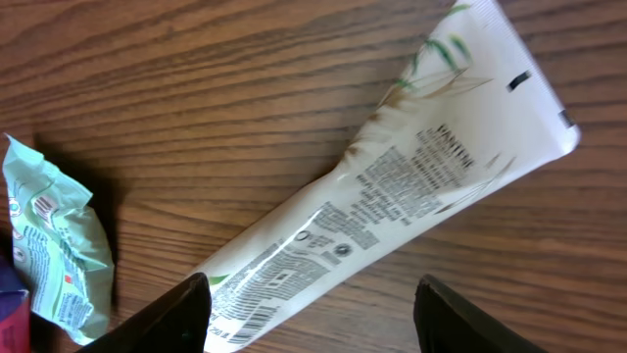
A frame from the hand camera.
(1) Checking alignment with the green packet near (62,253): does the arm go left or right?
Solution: Left, judging by the image.
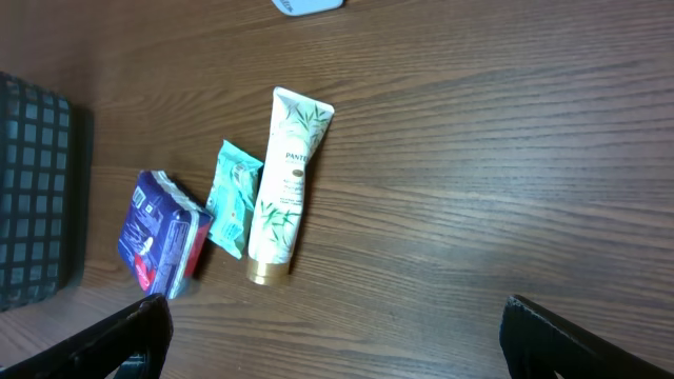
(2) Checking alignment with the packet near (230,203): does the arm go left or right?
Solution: Left, judging by the image.
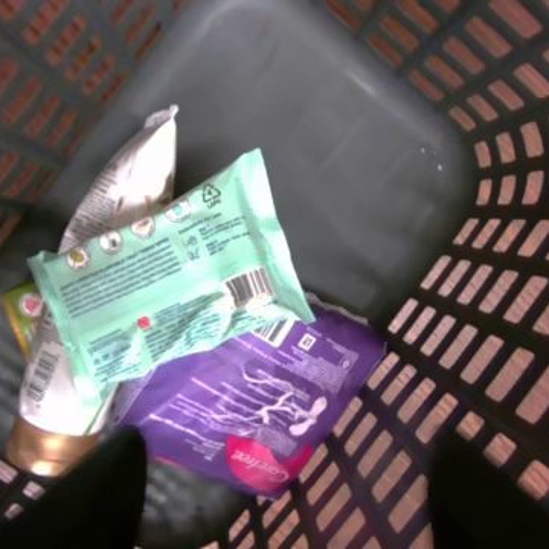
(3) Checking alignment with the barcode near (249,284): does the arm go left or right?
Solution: Left, judging by the image.
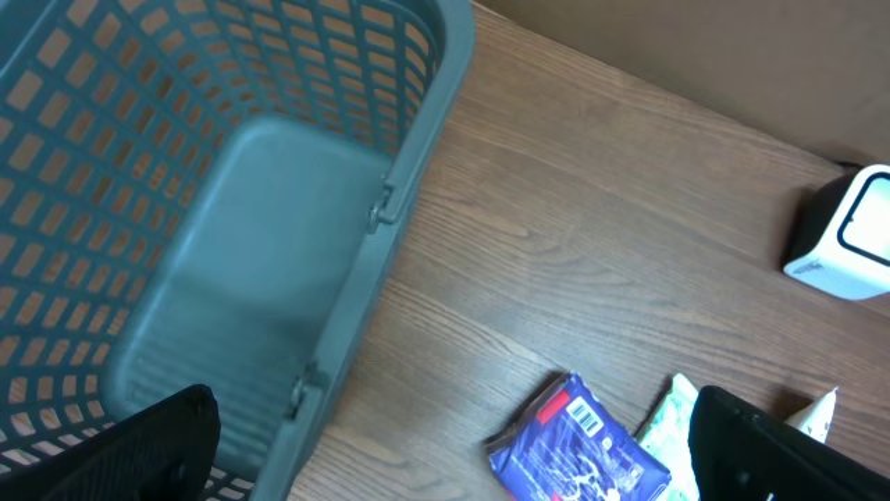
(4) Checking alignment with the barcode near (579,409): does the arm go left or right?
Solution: Right, judging by the image.
